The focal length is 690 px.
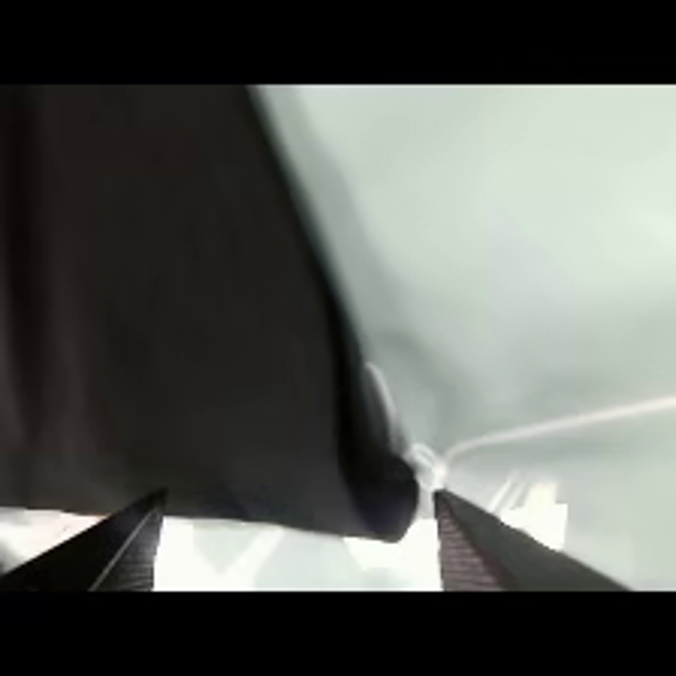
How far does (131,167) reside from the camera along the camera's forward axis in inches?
8.17

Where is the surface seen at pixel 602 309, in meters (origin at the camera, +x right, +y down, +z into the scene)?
(0.062, -0.013, 0.139)

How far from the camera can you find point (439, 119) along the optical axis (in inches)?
5.59

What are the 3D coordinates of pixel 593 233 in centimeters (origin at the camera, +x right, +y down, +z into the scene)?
(5.7, -2.7, 13.3)

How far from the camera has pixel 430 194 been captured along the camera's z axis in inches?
5.95

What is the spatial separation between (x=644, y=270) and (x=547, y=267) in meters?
0.018

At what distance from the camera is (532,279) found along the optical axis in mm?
145

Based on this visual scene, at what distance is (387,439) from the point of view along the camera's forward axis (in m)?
0.194

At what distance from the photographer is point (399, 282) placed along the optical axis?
16.7cm

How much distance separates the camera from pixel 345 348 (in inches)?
7.40

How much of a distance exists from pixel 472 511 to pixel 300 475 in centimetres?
6.7

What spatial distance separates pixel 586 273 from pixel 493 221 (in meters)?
0.022

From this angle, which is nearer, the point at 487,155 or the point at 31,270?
the point at 487,155

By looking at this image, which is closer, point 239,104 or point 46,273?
point 239,104

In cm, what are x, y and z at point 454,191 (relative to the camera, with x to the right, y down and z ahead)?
(3.4, -3.9, 14.7)

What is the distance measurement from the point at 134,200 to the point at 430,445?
11.6 cm

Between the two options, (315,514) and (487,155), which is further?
(315,514)

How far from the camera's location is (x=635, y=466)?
5.90 inches

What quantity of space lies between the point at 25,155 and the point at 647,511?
0.705 feet

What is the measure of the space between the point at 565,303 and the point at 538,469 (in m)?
0.045

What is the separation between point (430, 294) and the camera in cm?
16.3
